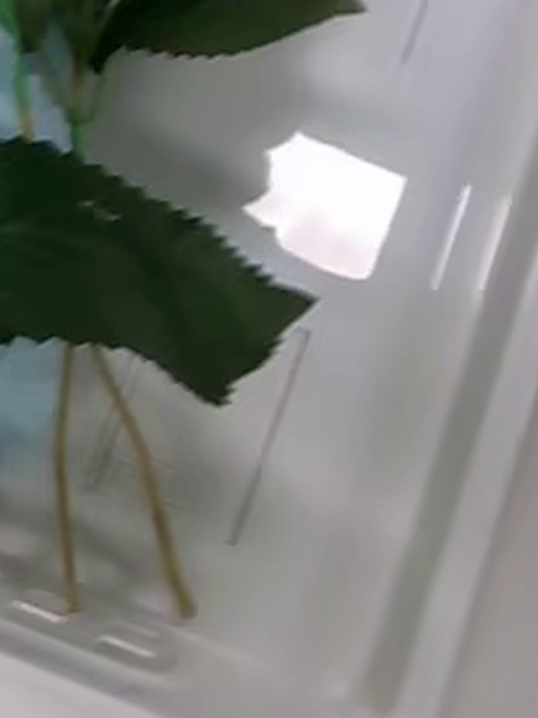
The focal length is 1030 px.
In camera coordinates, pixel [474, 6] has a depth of 376 mm.
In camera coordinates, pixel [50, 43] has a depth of 303 mm.
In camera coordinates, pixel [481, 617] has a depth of 337 mm.
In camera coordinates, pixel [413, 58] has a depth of 369 mm.
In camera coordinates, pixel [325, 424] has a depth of 336 mm.
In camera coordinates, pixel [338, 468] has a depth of 334 mm.
